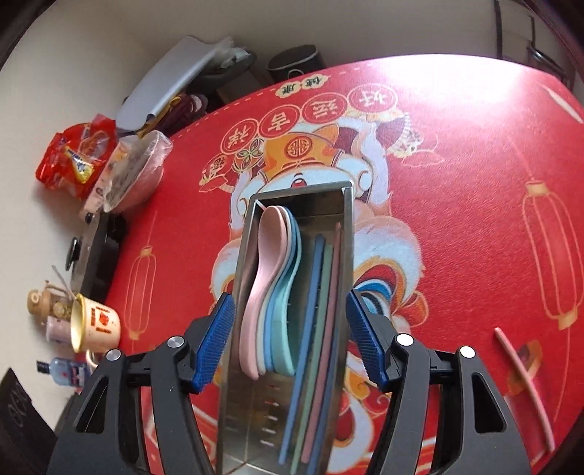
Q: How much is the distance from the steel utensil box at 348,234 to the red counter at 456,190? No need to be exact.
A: around 5 inches
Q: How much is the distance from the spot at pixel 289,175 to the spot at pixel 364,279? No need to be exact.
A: around 6 inches
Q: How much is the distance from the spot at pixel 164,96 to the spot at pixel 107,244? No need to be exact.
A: around 20 inches
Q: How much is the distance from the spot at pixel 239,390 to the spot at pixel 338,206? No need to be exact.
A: around 7 inches
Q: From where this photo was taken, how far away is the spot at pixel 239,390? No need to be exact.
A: around 6 inches
